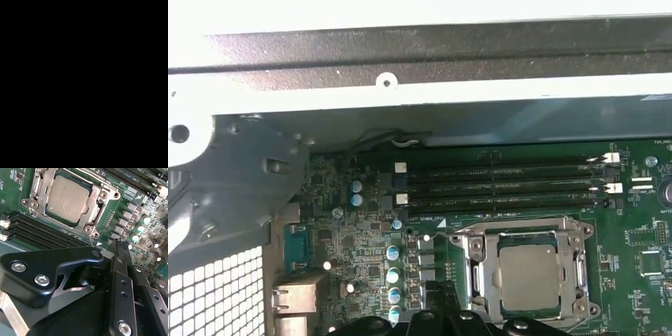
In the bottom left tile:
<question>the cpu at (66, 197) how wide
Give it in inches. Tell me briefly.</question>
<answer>Just about 1.7 in.</answer>
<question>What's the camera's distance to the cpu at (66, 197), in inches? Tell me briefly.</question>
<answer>Close to 7.1 in.</answer>
